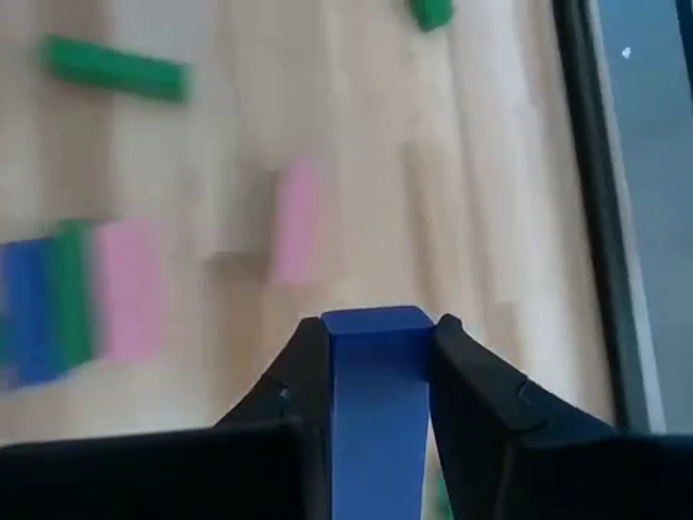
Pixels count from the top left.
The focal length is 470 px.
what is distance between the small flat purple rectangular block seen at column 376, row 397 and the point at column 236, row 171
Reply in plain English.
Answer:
The 3D distance between the small flat purple rectangular block seen at column 376, row 397 and the point at column 236, row 171 comes to 22.3 centimeters.
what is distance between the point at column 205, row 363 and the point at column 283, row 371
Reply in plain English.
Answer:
The 3D distance between the point at column 205, row 363 and the point at column 283, row 371 comes to 21.4 centimeters.
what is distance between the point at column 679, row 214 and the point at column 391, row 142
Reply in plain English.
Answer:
The 3D distance between the point at column 679, row 214 and the point at column 391, row 142 comes to 165.1 centimeters.
